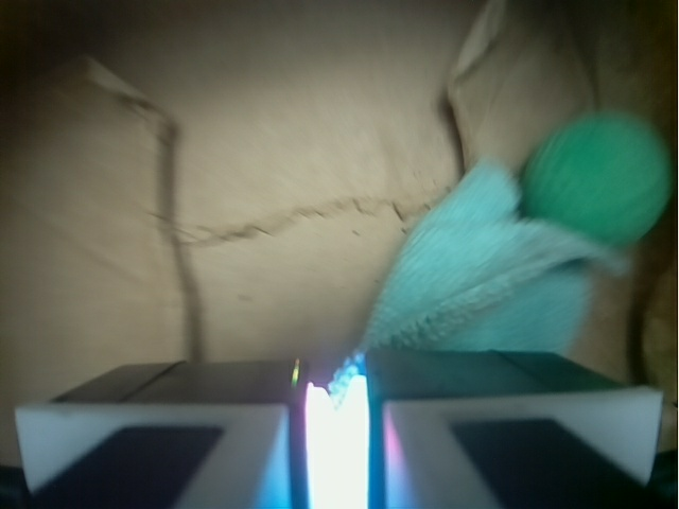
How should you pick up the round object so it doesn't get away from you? Grip it gently around its middle
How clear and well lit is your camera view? The view is blurry and dim towards the edges, with a bright glare between your gripper's jaws.
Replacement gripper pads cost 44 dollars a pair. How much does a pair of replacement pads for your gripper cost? 44 dollars
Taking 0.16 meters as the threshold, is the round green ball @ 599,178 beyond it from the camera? no
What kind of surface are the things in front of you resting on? Creased brown cardboard
